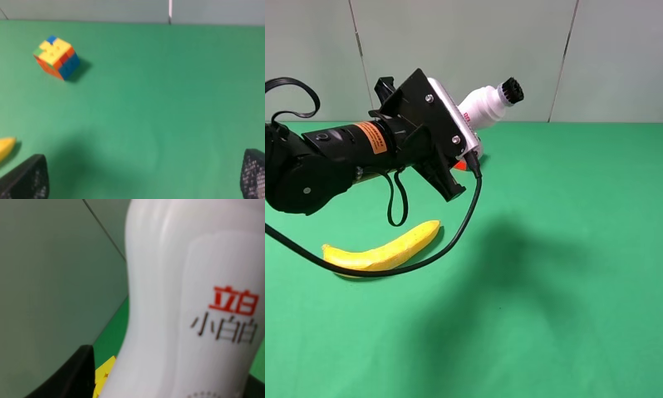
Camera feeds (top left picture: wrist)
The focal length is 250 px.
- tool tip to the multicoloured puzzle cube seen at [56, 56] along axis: 35.9 cm
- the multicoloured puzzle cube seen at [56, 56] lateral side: left
